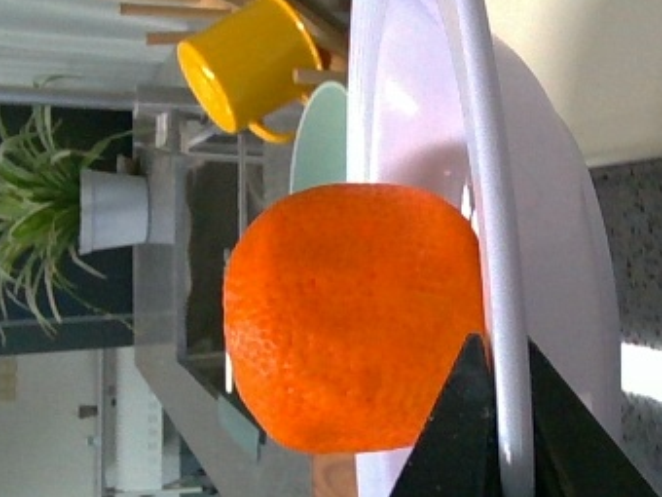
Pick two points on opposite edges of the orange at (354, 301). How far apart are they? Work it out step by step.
Actual span ≈ 5.7 cm
Edge pixels: (354, 184), (354, 451)
Span in pixels = 451 - 184 = 267 px
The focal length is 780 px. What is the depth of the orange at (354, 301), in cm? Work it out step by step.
Distance = focal length × actual span / span in pixels = 780 × 5.7 / 267 = 16.7 cm
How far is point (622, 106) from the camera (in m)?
0.275
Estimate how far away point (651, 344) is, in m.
0.268
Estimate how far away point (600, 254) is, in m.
0.130
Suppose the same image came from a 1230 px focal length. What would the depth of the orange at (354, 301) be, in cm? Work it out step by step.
Distance = focal length × actual span / span in pixels = 1230 × 5.7 / 267 = 26.3 cm
